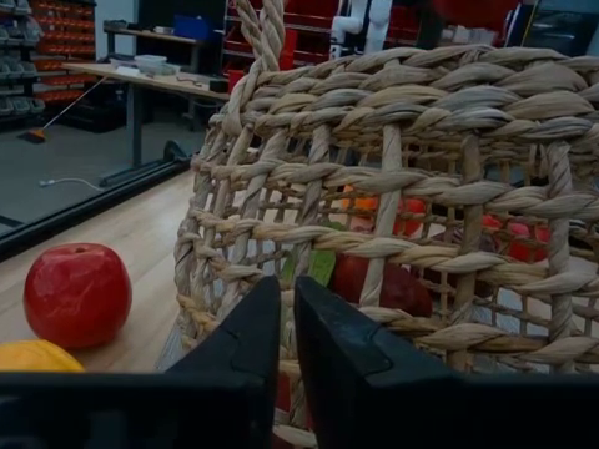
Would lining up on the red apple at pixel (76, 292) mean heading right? nope
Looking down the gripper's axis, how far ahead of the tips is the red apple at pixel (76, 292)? 0.165 metres
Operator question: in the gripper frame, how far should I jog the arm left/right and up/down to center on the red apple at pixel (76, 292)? left 0.143 metres, then down 0.090 metres
